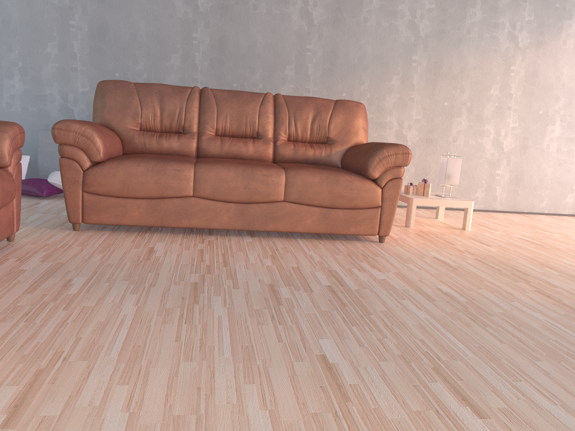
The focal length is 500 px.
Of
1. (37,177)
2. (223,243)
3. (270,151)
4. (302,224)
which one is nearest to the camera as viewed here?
(223,243)

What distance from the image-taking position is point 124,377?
133 cm

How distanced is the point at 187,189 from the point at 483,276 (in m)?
1.75

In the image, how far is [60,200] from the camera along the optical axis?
399 cm

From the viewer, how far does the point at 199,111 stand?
367 centimetres

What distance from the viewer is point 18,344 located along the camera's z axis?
4.84 ft

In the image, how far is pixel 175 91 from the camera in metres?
3.67

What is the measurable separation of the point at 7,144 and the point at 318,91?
2978mm

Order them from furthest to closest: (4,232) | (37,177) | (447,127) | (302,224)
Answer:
(447,127) > (37,177) > (302,224) > (4,232)

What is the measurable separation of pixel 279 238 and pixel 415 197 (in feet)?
4.34

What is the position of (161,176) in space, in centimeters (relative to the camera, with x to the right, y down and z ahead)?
(-75, -23, 296)

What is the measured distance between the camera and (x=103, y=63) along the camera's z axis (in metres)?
4.43

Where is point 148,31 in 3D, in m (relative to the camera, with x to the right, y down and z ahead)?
(-1.24, -1.64, 4.44)

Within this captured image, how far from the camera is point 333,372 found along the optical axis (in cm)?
145

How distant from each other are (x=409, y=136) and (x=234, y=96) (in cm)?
205

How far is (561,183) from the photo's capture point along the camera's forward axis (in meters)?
5.33

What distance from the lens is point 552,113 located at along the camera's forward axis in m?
5.17

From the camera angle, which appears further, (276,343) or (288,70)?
(288,70)

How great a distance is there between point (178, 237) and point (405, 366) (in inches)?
72.8

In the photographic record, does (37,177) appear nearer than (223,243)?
No

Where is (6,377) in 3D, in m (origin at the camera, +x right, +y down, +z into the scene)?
(-0.73, 0.42, 1.29)

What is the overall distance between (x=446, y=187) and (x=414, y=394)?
160 inches

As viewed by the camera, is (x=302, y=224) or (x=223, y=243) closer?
(x=223, y=243)
